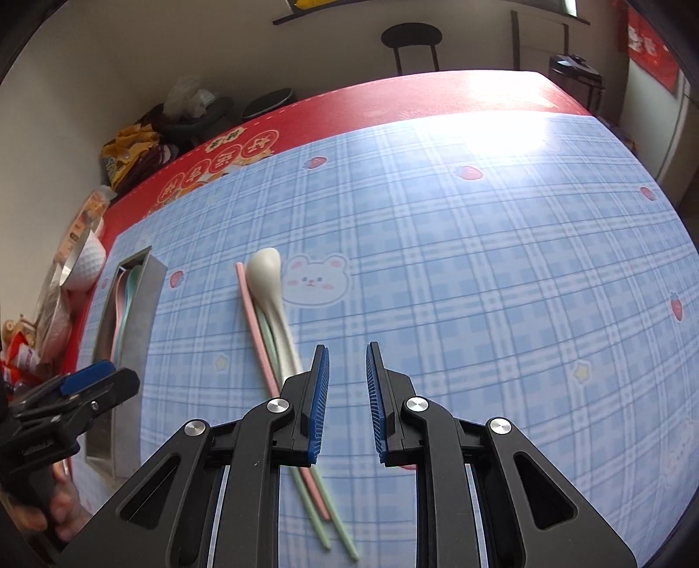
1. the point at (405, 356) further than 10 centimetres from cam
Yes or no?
yes
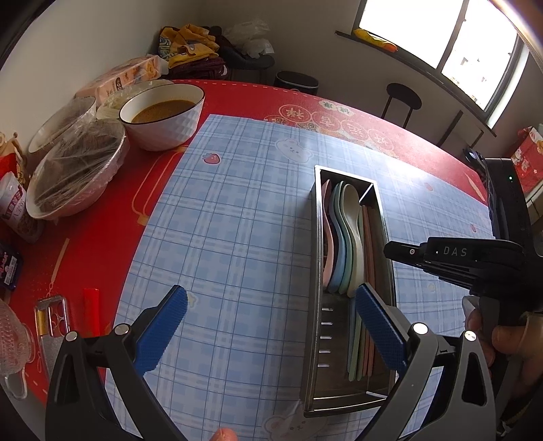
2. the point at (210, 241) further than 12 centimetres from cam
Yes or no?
yes
